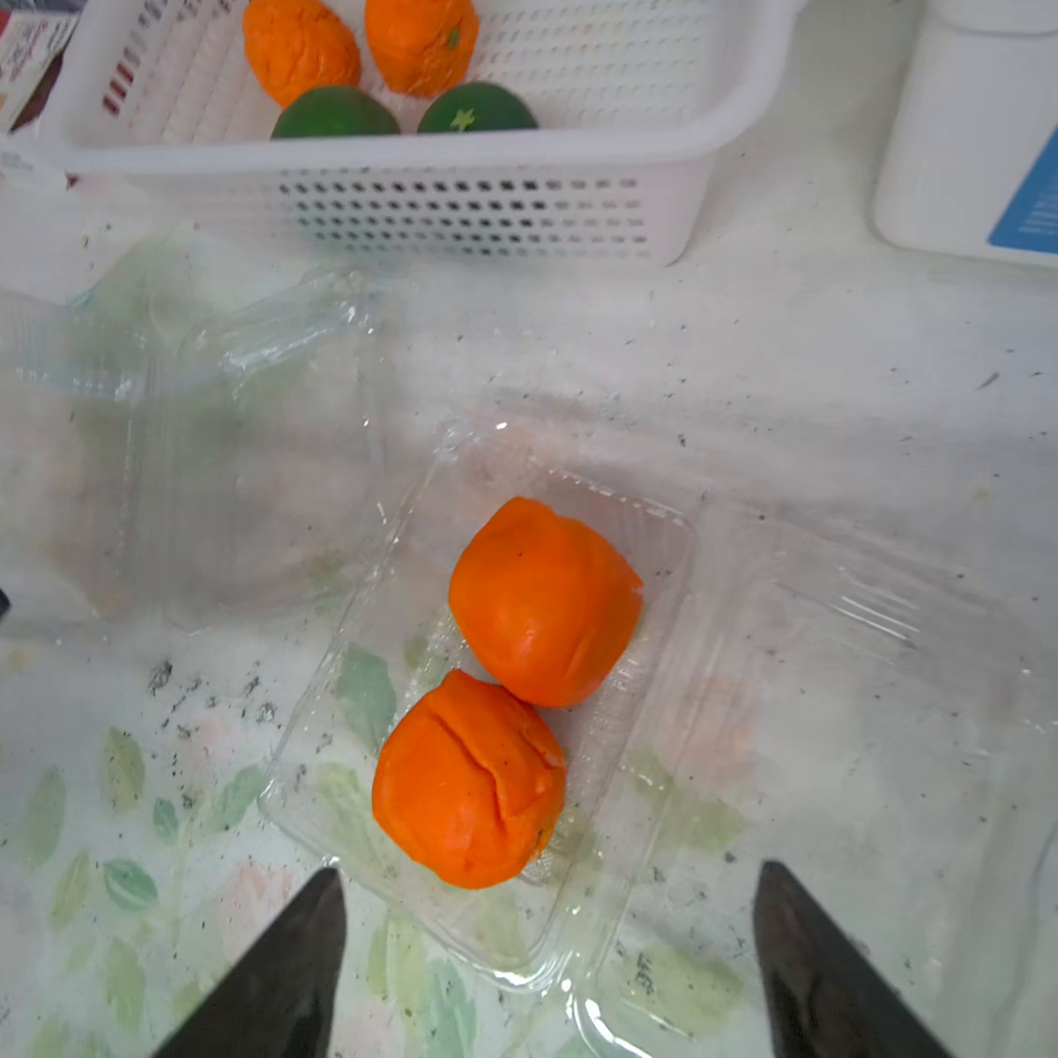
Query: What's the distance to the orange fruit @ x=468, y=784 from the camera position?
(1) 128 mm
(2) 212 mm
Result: 2
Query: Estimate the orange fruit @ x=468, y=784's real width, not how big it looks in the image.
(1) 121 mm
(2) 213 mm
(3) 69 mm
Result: 3
